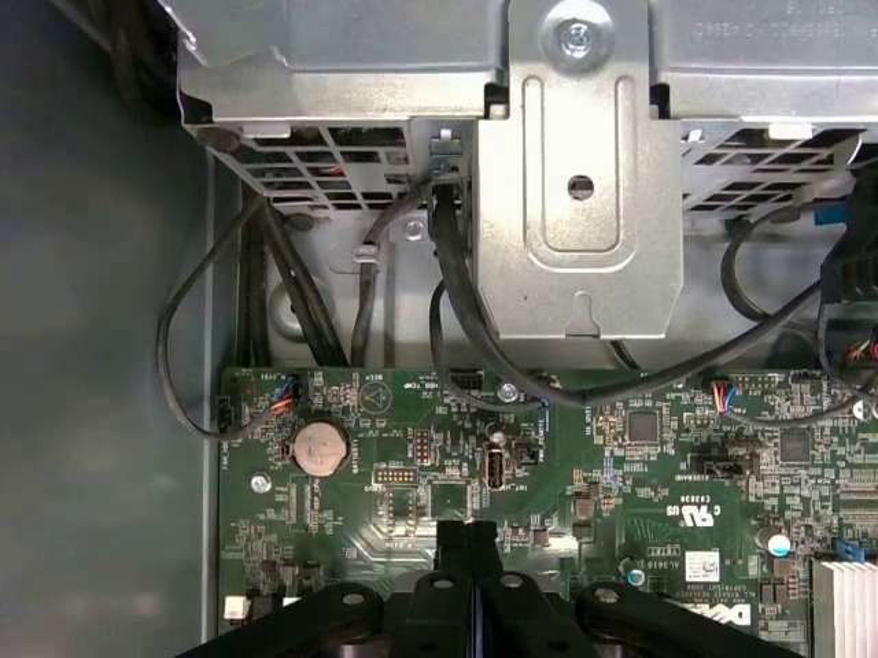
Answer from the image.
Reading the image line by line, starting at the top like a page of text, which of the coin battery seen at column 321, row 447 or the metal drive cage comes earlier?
The metal drive cage.
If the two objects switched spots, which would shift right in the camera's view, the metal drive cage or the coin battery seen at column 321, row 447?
The coin battery.
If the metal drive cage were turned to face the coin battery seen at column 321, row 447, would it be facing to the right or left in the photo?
Left.
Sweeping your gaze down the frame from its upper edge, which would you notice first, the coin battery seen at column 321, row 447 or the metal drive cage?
The metal drive cage.
